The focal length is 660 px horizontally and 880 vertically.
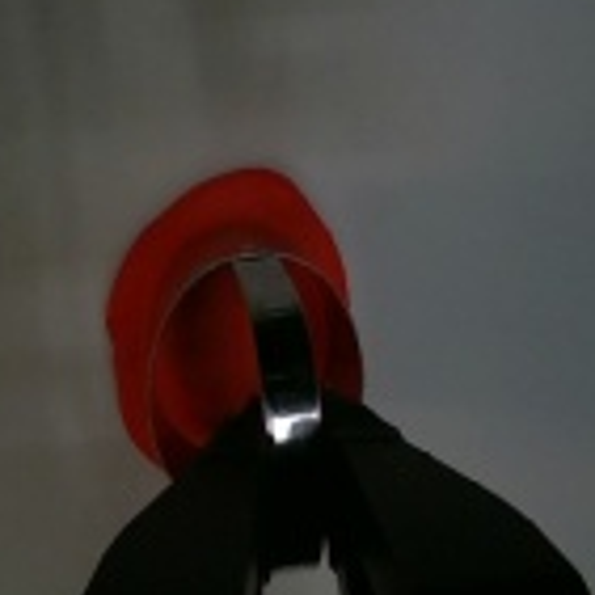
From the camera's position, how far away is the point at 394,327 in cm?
22.6

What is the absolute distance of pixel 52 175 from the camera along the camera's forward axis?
0.204 metres

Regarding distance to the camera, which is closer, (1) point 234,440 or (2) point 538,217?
(1) point 234,440

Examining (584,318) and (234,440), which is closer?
(234,440)

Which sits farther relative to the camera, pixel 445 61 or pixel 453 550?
pixel 445 61

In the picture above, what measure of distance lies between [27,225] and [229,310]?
0.068m

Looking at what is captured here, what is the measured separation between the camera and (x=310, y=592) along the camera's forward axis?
0.783ft

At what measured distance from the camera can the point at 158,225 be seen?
20.7 centimetres

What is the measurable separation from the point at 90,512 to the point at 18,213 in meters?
0.080

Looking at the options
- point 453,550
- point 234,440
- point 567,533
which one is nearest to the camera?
point 453,550

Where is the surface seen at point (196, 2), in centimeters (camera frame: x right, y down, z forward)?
(-3.1, -6.7, 20.1)

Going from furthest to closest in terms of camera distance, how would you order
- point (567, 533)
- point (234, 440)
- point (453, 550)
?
point (567, 533), point (234, 440), point (453, 550)

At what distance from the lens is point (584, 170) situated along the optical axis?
22.4 cm

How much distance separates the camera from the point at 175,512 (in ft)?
0.302

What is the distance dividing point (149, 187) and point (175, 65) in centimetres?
2.9

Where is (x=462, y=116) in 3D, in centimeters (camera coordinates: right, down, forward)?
(5.2, -4.3, 21.7)

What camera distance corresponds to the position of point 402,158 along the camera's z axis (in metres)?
0.217

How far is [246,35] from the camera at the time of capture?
0.205 metres

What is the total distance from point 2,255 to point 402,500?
6.31 inches

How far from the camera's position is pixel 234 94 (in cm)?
20.7

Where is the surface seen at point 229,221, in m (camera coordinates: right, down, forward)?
(-0.021, -0.017, 0.205)

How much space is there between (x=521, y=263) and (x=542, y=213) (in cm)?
1.4

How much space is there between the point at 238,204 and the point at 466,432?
0.101 m
